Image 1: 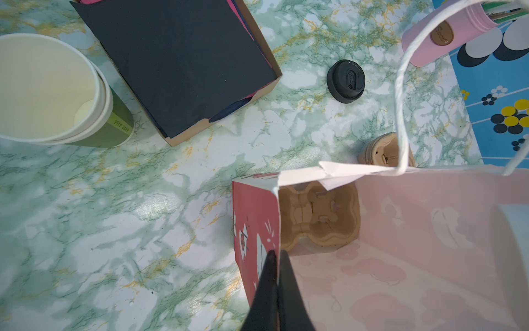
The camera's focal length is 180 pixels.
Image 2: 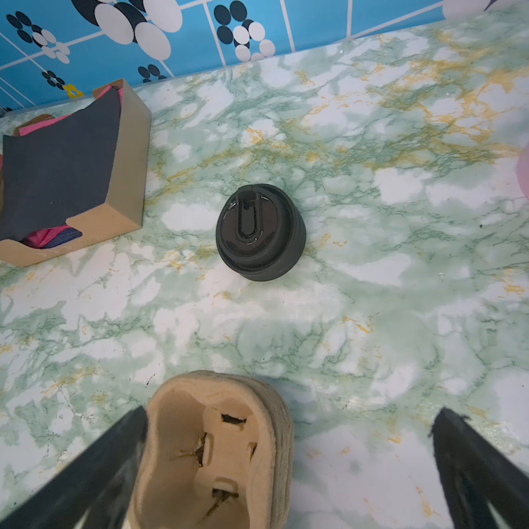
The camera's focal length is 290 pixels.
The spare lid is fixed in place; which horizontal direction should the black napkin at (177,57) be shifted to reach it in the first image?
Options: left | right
right
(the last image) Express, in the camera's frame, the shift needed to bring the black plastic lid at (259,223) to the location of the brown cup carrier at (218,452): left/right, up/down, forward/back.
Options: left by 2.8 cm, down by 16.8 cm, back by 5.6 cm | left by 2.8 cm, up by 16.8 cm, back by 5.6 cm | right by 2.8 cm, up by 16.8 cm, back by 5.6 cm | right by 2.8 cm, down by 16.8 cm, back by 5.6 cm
left by 2.8 cm, down by 16.8 cm, back by 5.6 cm
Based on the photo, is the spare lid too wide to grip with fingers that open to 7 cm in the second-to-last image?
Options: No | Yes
Yes
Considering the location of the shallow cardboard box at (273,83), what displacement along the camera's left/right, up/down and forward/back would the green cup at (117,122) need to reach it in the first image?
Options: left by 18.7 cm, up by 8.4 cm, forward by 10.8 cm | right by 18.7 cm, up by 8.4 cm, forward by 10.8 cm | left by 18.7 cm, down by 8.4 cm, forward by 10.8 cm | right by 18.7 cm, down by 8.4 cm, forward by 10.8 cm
right by 18.7 cm, up by 8.4 cm, forward by 10.8 cm
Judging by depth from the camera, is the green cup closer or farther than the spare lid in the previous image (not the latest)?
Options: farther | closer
closer
